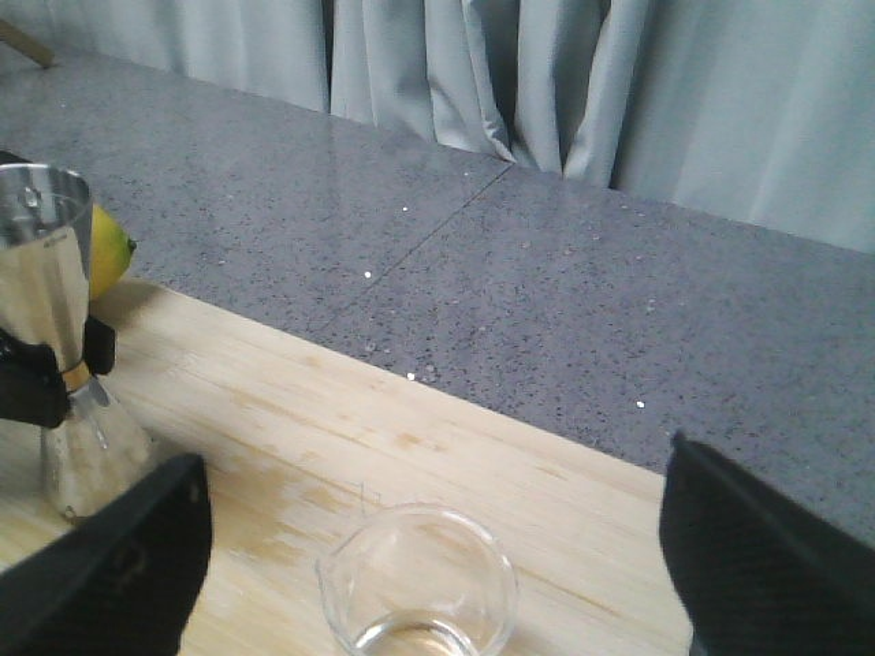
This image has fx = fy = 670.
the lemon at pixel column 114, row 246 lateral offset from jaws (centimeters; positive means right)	-16
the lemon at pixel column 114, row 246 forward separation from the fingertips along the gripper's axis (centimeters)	22
